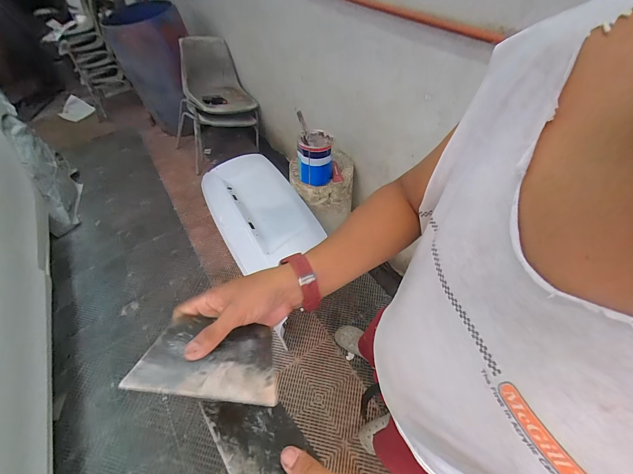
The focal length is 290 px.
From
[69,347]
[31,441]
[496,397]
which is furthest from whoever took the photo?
[69,347]

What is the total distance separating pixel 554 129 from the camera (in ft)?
0.684

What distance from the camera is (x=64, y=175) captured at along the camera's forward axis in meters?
2.102

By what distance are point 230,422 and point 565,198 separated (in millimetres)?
348

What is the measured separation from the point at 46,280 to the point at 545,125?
77.49 inches

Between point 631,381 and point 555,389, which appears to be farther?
point 555,389

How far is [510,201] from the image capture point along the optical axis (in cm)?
22.8

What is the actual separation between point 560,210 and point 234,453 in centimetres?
33.2

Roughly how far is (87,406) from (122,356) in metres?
0.250

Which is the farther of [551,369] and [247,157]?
[247,157]

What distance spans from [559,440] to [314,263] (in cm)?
25.5

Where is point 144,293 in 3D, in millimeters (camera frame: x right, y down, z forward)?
(-1040, 339, 1747)

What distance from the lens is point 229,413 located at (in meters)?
0.304

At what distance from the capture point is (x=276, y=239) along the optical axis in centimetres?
132.6

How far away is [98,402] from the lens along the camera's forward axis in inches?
57.20

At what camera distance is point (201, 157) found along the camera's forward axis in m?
2.314

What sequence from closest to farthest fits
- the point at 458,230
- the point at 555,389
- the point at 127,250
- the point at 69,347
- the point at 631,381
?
the point at 631,381 → the point at 555,389 → the point at 458,230 → the point at 69,347 → the point at 127,250

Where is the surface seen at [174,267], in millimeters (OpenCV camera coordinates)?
(-872, 186, 1771)

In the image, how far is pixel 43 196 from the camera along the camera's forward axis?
1.755 meters

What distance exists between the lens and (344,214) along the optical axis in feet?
5.078

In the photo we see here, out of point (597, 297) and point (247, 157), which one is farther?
point (247, 157)

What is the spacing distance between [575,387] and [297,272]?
262 mm

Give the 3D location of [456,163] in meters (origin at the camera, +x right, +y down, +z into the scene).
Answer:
(0.144, -0.076, 0.297)
